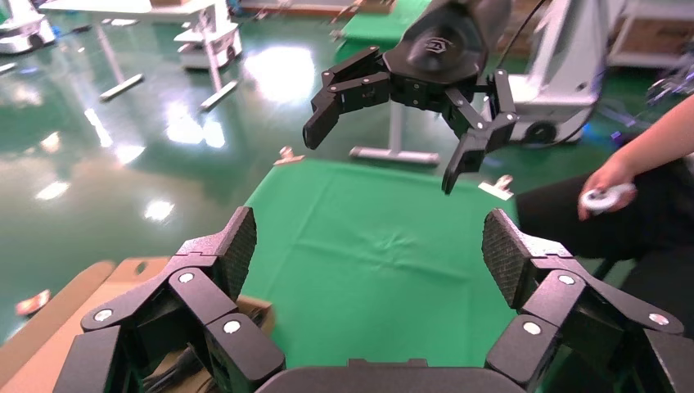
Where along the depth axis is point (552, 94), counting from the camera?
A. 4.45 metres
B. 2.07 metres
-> B
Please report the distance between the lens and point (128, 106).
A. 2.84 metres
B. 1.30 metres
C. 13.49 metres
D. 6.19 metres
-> A
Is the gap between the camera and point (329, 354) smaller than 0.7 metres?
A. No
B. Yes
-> B
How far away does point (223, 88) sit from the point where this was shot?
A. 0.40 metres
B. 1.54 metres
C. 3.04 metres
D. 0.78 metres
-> C
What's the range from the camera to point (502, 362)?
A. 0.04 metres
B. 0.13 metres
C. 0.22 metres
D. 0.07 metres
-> D
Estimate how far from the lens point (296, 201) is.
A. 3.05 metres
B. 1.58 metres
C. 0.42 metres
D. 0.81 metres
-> D
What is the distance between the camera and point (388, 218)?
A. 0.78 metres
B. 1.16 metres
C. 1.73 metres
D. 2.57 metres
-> A
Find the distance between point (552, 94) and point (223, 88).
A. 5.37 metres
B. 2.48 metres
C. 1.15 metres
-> B
